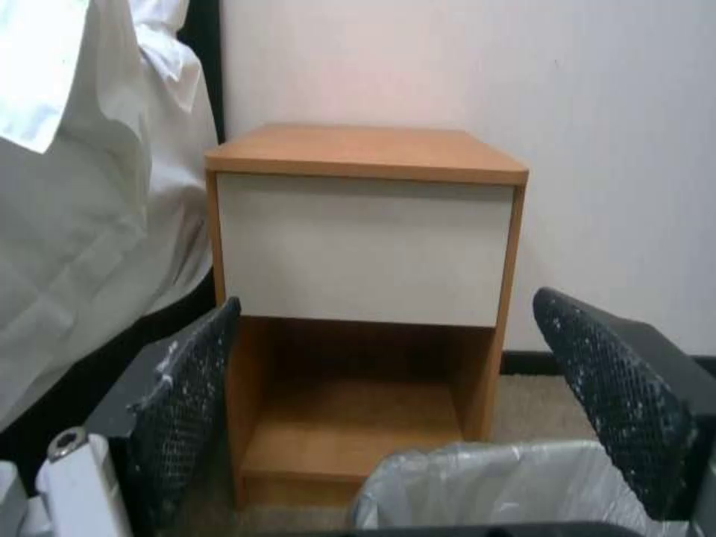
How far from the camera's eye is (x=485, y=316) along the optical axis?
1.627ft

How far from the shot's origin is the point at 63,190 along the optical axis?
0.782ft

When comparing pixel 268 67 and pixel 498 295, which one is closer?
pixel 498 295

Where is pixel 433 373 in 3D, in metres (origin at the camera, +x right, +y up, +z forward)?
(0.159, -0.160, 0.782)

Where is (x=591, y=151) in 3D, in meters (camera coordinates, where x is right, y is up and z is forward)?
(0.489, 0.196, 0.758)

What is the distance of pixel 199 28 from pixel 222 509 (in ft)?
2.075

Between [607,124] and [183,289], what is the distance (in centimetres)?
83.5

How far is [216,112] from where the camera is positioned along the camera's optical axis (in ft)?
2.326

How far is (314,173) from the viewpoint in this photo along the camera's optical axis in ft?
1.395

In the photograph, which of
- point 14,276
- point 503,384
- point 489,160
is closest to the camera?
point 14,276

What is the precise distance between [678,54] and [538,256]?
386mm

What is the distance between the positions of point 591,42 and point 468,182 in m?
0.478

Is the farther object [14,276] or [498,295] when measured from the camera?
[498,295]

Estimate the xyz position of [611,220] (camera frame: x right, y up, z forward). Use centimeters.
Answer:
(56.4, 9.2, 80.4)

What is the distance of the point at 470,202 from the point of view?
1.474 ft

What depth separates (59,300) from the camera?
0.864 feet

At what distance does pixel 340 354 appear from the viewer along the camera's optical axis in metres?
0.811

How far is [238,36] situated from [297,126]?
176 millimetres

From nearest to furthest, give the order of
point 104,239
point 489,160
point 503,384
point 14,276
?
point 14,276, point 104,239, point 489,160, point 503,384

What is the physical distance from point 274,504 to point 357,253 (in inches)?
14.30

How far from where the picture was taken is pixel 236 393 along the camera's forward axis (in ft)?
1.766

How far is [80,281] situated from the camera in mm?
276

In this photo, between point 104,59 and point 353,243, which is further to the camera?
point 353,243
